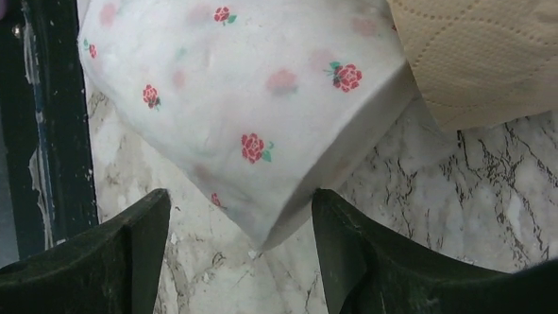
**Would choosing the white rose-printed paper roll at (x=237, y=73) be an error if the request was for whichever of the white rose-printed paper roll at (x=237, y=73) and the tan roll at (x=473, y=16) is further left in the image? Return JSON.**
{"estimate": "no"}

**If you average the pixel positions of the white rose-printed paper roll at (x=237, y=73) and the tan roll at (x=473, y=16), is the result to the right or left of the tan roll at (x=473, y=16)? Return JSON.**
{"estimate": "left"}

